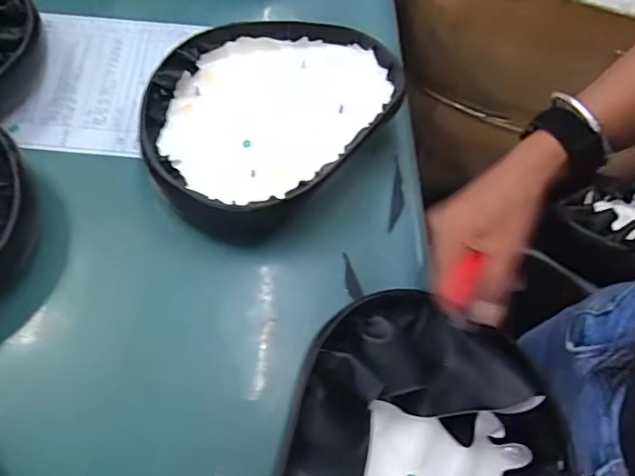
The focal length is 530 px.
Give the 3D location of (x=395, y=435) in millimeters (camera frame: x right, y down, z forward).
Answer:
(58, 152, 421)

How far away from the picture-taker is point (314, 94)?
1.905 feet

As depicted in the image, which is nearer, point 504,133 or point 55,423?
point 55,423

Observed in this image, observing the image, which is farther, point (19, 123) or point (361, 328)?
point (19, 123)

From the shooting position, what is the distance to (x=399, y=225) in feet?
1.91

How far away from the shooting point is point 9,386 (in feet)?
1.50

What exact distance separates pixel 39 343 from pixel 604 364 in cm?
48.0

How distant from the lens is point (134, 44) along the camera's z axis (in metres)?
0.64

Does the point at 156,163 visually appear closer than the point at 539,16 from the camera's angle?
Yes

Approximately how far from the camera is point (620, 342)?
0.42 metres

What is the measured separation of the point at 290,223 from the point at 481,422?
9.43 inches

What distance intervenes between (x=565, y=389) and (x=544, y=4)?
0.49m

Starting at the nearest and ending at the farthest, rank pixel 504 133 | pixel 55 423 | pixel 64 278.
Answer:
pixel 55 423
pixel 64 278
pixel 504 133

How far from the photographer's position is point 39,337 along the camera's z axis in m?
0.48

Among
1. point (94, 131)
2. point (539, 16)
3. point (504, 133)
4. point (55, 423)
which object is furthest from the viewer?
point (504, 133)

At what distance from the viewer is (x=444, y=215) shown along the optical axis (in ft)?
1.34

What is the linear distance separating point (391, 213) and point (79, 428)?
374 mm

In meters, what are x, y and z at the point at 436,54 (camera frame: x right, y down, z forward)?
(0.175, -0.278, 0.810)

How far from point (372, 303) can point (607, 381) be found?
17.3 cm

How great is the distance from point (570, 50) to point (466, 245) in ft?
1.60

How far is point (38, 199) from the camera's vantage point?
52.6cm

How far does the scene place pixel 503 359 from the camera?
0.44 metres

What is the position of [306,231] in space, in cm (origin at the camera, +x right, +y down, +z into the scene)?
(-1.3, -0.7, 53.1)
